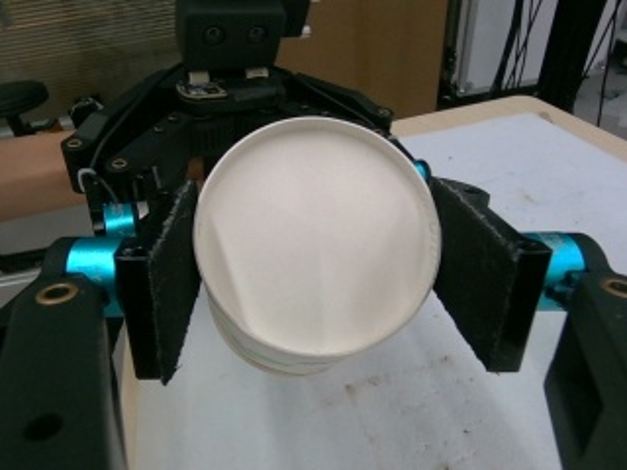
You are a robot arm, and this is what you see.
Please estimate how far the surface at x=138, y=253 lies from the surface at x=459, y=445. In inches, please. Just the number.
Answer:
9.5
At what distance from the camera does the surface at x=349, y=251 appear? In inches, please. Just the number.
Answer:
3.9
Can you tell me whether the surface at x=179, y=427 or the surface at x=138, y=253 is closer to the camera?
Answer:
surface at x=138, y=253
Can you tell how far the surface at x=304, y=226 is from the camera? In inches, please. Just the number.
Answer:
3.9
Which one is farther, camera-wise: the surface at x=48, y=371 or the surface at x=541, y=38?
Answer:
surface at x=541, y=38
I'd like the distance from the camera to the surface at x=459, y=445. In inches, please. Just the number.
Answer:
9.8
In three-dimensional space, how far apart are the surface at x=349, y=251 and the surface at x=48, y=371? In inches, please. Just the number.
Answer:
2.6
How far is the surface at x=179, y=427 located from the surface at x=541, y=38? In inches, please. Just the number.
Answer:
71.8
